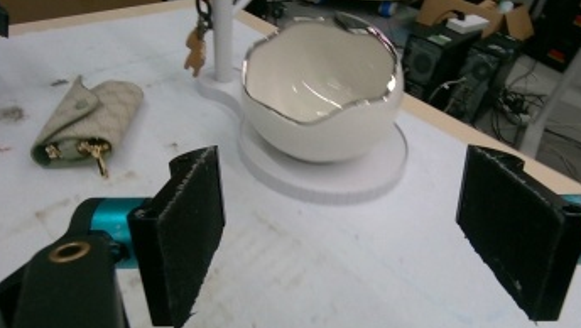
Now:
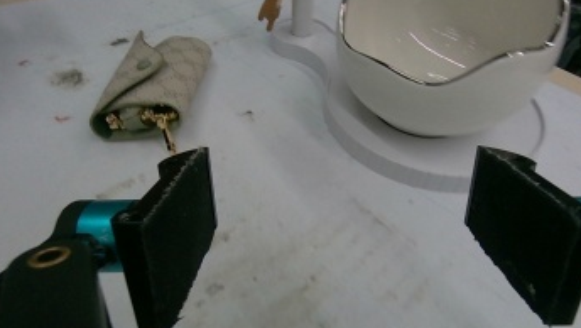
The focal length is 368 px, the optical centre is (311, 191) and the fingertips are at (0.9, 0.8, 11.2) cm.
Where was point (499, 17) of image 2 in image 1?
[365, 73]
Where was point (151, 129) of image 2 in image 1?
[86, 158]
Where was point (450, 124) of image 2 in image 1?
[325, 152]
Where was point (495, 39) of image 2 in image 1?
[364, 89]
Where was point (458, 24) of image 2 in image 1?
[339, 77]
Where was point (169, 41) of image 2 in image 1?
[105, 85]
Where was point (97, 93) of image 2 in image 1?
[37, 128]
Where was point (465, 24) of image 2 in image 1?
[343, 77]
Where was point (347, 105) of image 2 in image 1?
[253, 139]
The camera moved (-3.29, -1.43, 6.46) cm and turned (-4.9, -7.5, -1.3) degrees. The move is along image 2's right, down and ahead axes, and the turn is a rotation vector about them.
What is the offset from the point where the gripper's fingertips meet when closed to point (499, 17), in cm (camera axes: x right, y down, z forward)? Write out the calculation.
In image 1: (365, 73)
Lens distortion: small
Corrected for the turn = (365, 73) rotated by (4.9, 7.5, 1.3) degrees = (421, 35)
Disparity in x = 421 − 499 = -78 px
Pixels from centre = 421 − 311 = 110 px
Depth = (focal length × move right − pixels from centre × move ahead) ÷ disparity = (368 × (-3.29) − 110 × 6.46) ÷ (-78) = (-1210.72 − 710.6) ÷ (-78) = -1921.32 ÷ (-78) = 24.6 cm
Right of the camera ≈ 12.7 cm
Down from the camera ≈ -11.8 cm
From the fingertips = (right, down, depth) − fingertips = (12.7, -11.8, 24.6) − (0.9, 0.8, 11.2) = (11.8, -12.6, 13.4) cm
Would closing now pinch that exact spot? no
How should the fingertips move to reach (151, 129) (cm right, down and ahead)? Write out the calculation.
In image 1: (86, 158)
Lens distortion: small
Corrected for the turn = (86, 158) rotated by (4.9, 7.5, 1.3) degrees = (147, 125)
Disparity in x = 147 − 151 = -4 px, too small to triangulate
Depth ≈ 25.4 cm
Right of the camera = (x − centre x) × depth ÷ focal length = (151 − 311) × 25.4 ÷ 368 = -11.0 cm
Down from the camera = (y − centre y) × depth ÷ focal length = (129 − 191) × 25.4 ÷ 368 = -4.3 cm
From the fingertips = (right, down, depth) − fingertips = (-11.0, -4.3, 25.4) − (0.9, 0.8, 11.2) = (-11.9, -5.1, 14.2) cm
Would closing now pinch that exact spot? no
